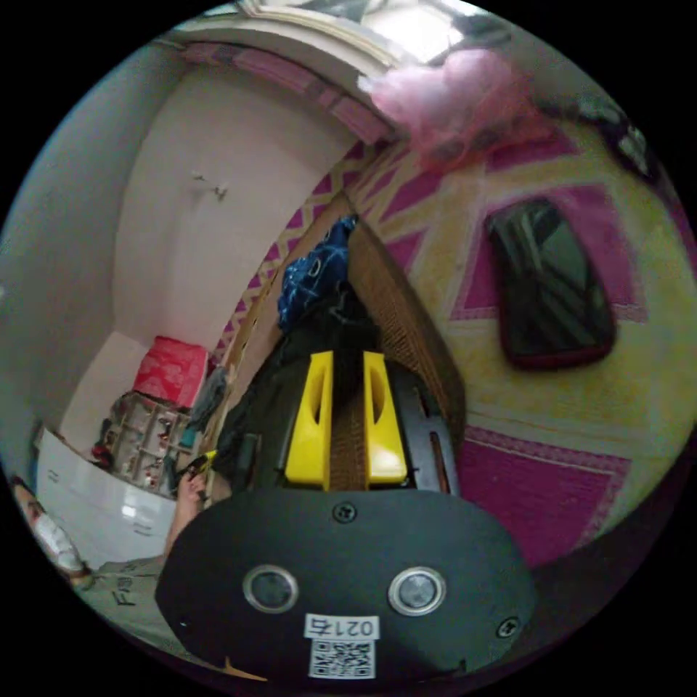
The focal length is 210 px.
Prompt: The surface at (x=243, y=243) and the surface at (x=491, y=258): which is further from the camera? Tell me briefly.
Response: the surface at (x=243, y=243)

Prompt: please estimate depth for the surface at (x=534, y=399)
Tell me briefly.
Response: Estimated at 0.12 m.

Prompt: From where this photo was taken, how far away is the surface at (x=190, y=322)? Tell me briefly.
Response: Close to 2.55 m.

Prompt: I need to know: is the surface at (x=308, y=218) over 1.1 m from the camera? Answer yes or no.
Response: yes

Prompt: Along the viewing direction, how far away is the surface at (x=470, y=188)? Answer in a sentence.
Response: The camera is 0.27 m from the surface at (x=470, y=188).

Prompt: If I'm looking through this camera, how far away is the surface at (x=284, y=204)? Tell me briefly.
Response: Approximately 1.66 m.

